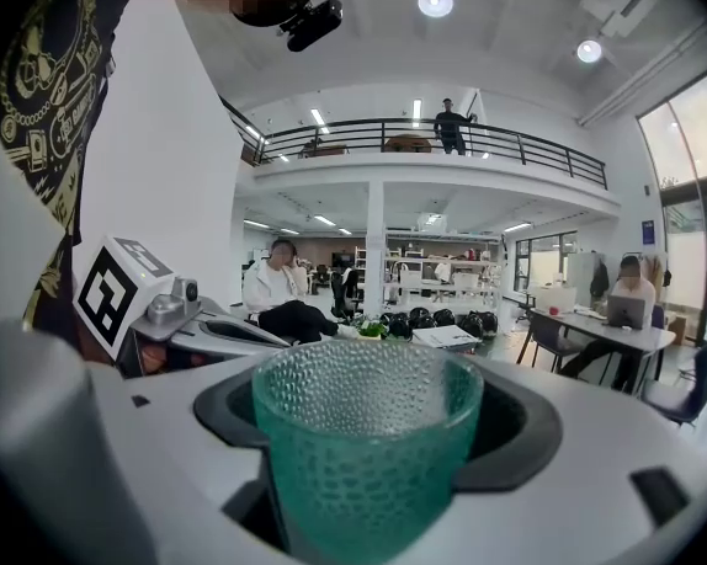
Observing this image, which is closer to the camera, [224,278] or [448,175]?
[224,278]

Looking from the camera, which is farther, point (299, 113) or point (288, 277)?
point (299, 113)

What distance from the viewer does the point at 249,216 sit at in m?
5.854

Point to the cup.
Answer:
(366, 442)

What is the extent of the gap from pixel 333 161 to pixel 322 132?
1.245m

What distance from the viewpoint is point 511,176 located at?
6.801 ft

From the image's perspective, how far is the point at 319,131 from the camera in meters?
3.083

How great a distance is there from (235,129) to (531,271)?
320.68 inches

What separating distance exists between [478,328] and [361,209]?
164.18 inches

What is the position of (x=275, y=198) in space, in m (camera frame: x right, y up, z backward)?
(-1.925, 1.991, -4.066)

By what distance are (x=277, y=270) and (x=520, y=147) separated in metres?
4.324

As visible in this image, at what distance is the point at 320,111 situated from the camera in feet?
14.091

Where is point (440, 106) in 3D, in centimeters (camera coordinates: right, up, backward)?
(233.4, 483.5, -346.8)

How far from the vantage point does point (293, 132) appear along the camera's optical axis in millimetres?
2986

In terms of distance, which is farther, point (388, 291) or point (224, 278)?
point (388, 291)

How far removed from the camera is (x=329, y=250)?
754.4cm

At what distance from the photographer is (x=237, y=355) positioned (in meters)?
0.134

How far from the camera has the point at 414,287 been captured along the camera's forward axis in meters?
2.766
